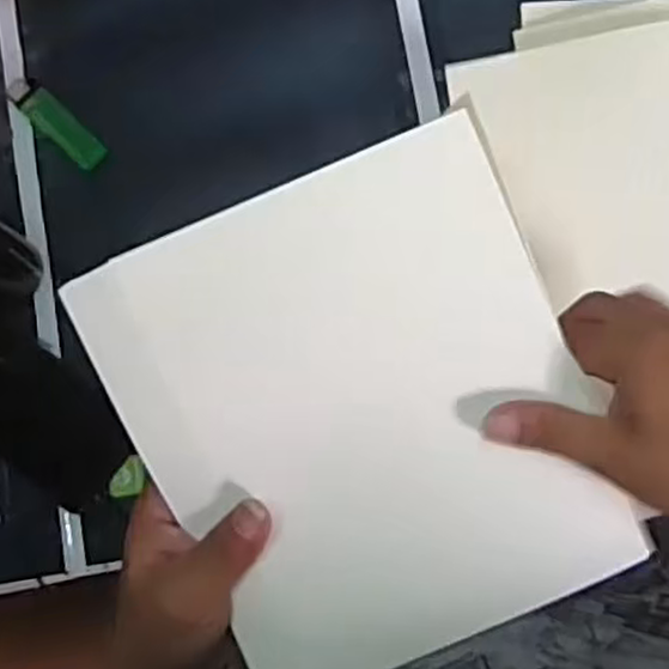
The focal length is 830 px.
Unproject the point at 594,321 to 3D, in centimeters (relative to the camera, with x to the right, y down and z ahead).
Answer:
(11.7, -0.6, 36.7)

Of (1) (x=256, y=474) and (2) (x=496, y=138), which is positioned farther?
(2) (x=496, y=138)

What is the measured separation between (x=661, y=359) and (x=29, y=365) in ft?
1.35

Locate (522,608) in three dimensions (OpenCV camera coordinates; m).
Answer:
(0.085, 0.123, 0.365)

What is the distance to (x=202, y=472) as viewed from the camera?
0.37 meters

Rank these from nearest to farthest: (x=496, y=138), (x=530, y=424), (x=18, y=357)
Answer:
1. (x=530, y=424)
2. (x=496, y=138)
3. (x=18, y=357)

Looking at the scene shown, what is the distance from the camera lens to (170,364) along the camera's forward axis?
1.181ft

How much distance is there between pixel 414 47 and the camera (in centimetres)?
56.9

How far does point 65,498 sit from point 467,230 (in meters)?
0.34

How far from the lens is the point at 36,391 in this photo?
1.859 ft

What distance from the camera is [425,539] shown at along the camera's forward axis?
0.37 m

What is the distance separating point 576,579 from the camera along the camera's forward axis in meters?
0.36

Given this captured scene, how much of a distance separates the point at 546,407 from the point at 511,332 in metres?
0.04

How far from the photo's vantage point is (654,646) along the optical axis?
52.0 centimetres

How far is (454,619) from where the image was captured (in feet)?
1.21

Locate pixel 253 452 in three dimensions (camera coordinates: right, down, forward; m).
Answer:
(-0.036, 0.053, 0.370)

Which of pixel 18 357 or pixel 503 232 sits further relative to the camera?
pixel 18 357

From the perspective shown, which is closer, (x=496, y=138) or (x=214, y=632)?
(x=214, y=632)

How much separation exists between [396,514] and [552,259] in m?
0.20

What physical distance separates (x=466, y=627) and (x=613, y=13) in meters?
0.36

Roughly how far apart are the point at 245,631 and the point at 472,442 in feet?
0.45

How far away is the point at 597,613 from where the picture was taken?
1.741ft

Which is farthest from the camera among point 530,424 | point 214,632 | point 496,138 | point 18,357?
point 18,357
